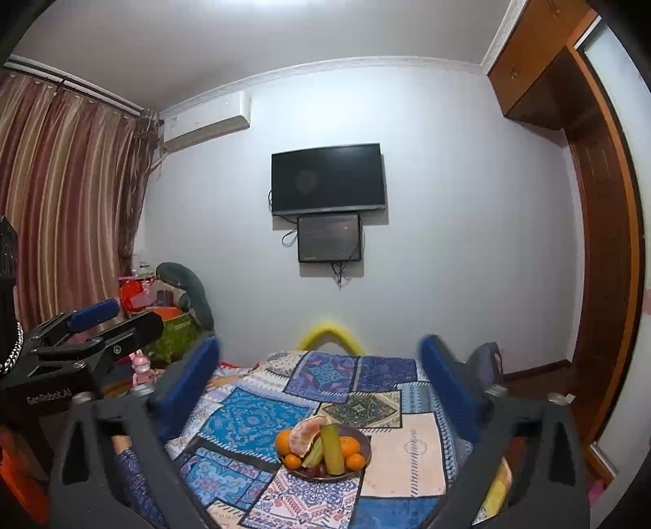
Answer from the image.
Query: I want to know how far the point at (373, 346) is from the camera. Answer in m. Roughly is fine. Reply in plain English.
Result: The depth is 1.6 meters.
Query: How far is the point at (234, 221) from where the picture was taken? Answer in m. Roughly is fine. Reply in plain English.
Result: I'd say 1.7 meters.
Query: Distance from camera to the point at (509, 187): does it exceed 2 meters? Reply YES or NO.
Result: NO
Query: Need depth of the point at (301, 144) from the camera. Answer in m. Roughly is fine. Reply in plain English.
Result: I'd say 1.6 meters.
